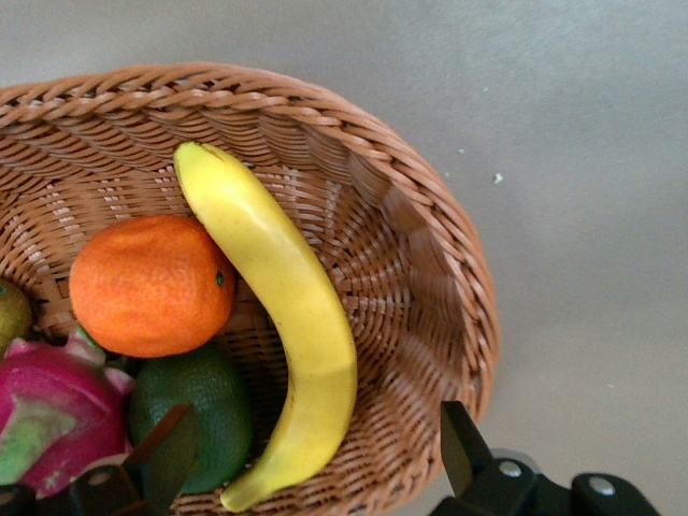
If the orange fruit at (151,284) were pushed directly away from the banana, would it move to the right or left in the image?
(A) right
(B) left

(B) left

If the orange fruit at (151,284) is tapped gently on its left side as the camera sees it, so it shifts a bit, are the banana and the orange fruit at (151,284) further apart or closer together afterwards?
(A) closer together
(B) further apart

(A) closer together

